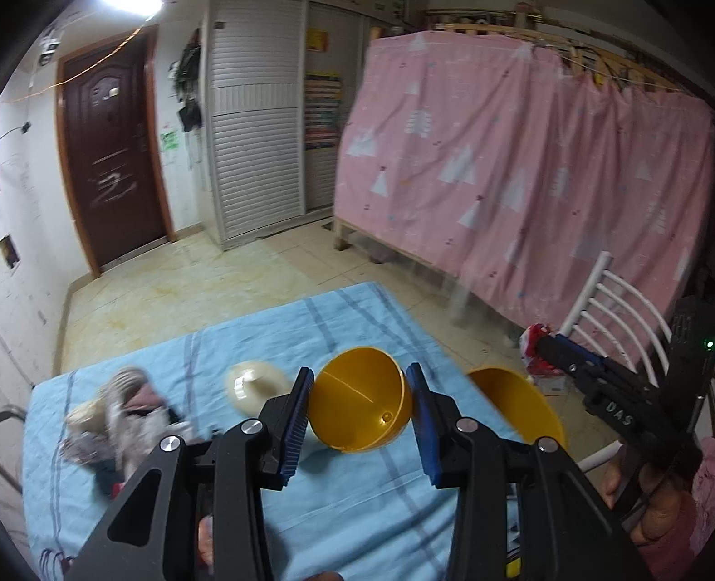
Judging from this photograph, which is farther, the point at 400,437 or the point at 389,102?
the point at 389,102

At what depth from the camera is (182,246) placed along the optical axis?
201.4 centimetres

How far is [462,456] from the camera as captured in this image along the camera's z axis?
6.5cm

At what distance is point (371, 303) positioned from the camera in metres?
0.361

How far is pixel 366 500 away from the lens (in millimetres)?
171

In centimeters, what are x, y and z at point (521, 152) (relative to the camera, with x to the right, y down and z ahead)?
(72.0, -62.3, 96.7)

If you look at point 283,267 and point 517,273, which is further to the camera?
point 283,267

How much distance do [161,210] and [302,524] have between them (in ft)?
8.431

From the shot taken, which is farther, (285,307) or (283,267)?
(283,267)

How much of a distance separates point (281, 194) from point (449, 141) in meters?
1.360

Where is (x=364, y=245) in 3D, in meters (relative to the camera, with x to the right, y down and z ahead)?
(0.044, -0.304, 1.872)

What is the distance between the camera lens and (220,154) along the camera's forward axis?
155.3cm

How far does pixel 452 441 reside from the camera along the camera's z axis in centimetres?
7.1

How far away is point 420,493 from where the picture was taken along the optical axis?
6.80 inches

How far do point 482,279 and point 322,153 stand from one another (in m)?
1.703

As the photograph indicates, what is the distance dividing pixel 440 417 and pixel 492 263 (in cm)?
125.4

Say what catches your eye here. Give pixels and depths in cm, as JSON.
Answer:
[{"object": "blue-striped cloth", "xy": [357, 510], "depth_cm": 16.3}]

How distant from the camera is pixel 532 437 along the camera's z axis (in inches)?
14.46
